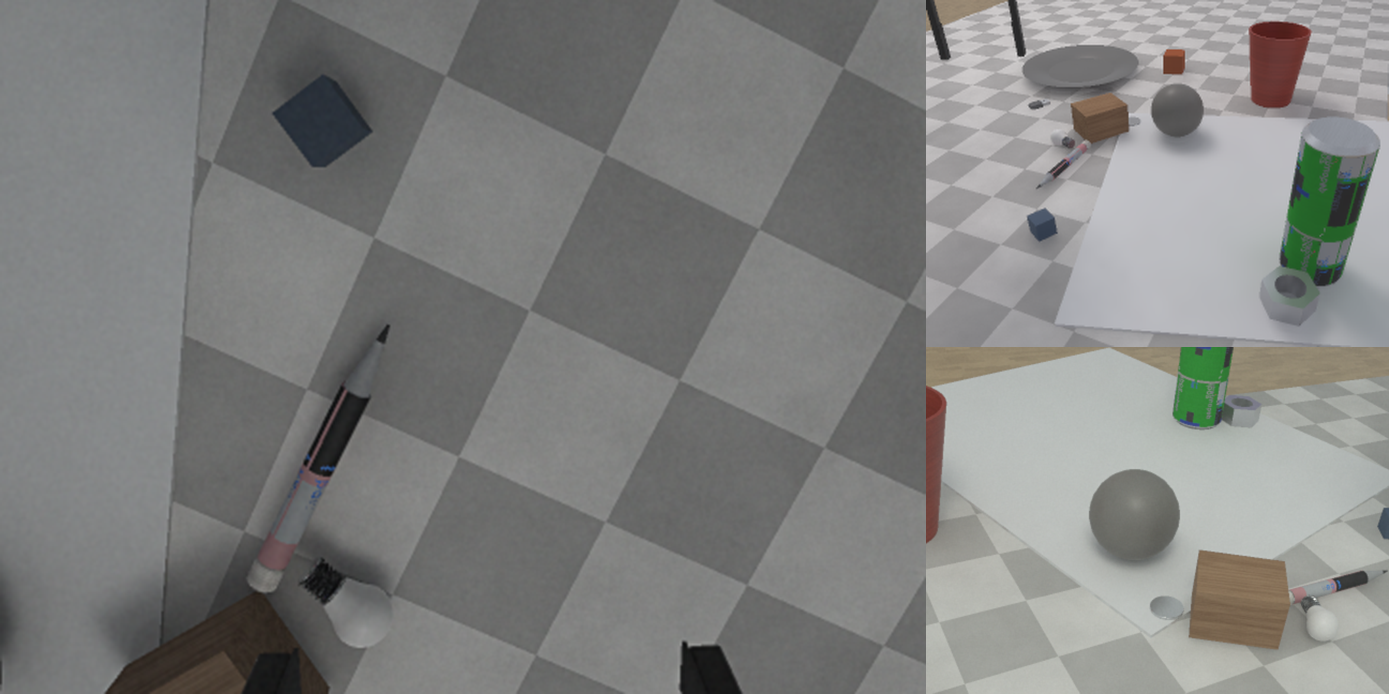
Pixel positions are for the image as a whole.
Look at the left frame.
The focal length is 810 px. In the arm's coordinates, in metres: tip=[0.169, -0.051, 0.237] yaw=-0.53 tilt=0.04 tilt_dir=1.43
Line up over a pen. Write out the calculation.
Pen: pixel (316, 471)
Going straight down, the gripper lands at: (496, 426)
Offset right in the picture ≈ -0.062 m
Offset up in the picture ≈ -0.012 m
Picture right, in the arm's axes = (cos(yaw), sin(yaw)) = (cos(-0.53), sin(-0.53)) = (0.863, -0.506)
Picture up, in the arm's axes = (-sin(yaw), cos(yaw)) = (0.506, 0.863)
Move = offset right · picture right + offset up · picture up = -0.062 · (0.863, -0.506) + (-0.012) · (0.506, 0.863) = (-0.060, 0.021) m
Goal = tip + move = (0.169, -0.051) + (-0.060, 0.021) = (0.109, -0.030) m
Length of the move = √((-0.060)² + 0.021²) = 0.064 m
Already lined up (within 0.02 m)? 0.064 ≥ 0.02, so no
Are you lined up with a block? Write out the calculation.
Block: pixel (322, 122)
Going straight down, the gripper lands at: (496, 426)
Offset right in the picture ≈ -0.052 m
Offset up in the picture ≈ 0.103 m
Picture right, in the arm's axes = (cos(yaw), sin(yaw)) = (cos(-0.53), sin(-0.53)) = (0.863, -0.506)
Picture up, in the arm's axes = (-sin(yaw), cos(yaw)) = (0.506, 0.863)
Move = offset right · picture right + offset up · picture up = -0.052 · (0.863, -0.506) + 0.103 · (0.506, 0.863) = (0.007, 0.115) m
Goal = tip + move = (0.169, -0.051) + (0.007, 0.115) = (0.176, 0.064) m
Length of the move = √(0.007² + 0.115²) = 0.115 m
Lined up (within 0.02 m)? 0.115 ≥ 0.02, so no
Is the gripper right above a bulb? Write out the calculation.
Bulb: pixel (348, 604)
Going straight down, the gripper lands at: (496, 426)
Offset right in the picture ≈ -0.051 m
Offset up in the picture ≈ -0.057 m
Picture right, in the arm's axes = (cos(yaw), sin(yaw)) = (cos(-0.53), sin(-0.53)) = (0.863, -0.506)
Picture up, in the arm's axes = (-sin(yaw), cos(yaw)) = (0.506, 0.863)
Move = offset right · picture right + offset up · picture up = -0.051 · (0.863, -0.506) + (-0.057) · (0.506, 0.863) = (-0.073, -0.023) m
Goal = tip + move = (0.169, -0.051) + (-0.073, -0.023) = (0.096, -0.074) m
Length of the move = √((-0.073)² + (-0.023)²) = 0.077 m
Lined up (within 0.02 m)? 0.077 ≥ 0.02, so no
